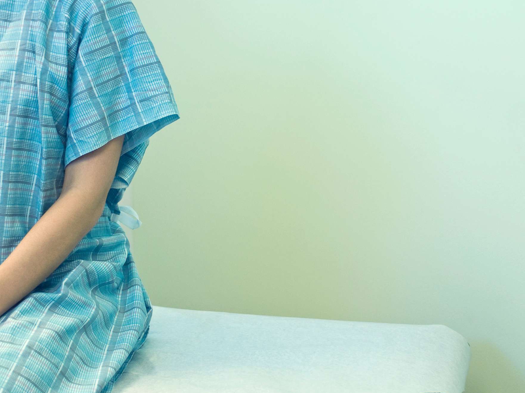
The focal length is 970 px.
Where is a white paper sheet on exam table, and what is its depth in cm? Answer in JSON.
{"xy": [293, 364], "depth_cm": 152.3}
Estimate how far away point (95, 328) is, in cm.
140.7
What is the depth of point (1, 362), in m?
1.267
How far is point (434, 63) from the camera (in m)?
1.880
